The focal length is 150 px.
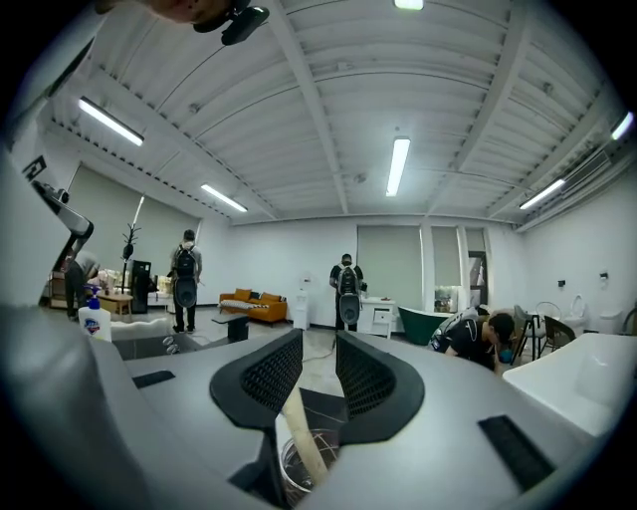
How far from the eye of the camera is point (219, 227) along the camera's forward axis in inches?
158.43

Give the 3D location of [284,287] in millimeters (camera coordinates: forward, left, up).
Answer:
(3673, 896, -825)

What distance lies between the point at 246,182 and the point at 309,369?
331.0 centimetres

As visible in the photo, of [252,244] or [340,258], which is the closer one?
[340,258]

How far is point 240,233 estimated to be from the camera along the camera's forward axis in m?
4.263

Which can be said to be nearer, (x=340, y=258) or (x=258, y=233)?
(x=340, y=258)

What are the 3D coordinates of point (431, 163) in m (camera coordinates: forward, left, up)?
(1.769, -1.700, 1.382)

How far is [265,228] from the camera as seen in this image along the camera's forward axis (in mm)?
4074

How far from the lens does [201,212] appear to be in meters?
3.436

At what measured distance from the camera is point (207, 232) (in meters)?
3.672

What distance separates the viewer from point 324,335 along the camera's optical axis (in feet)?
9.549

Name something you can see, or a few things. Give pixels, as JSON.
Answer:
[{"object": "pale toothbrush", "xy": [300, 434]}]

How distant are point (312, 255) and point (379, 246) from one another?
1633 millimetres

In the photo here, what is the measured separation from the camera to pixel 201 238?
3.517m

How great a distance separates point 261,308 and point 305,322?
101.9 cm

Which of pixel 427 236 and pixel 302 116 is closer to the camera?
pixel 302 116

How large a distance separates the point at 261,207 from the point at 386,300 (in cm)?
343.2

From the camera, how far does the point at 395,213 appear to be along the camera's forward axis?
3.069m
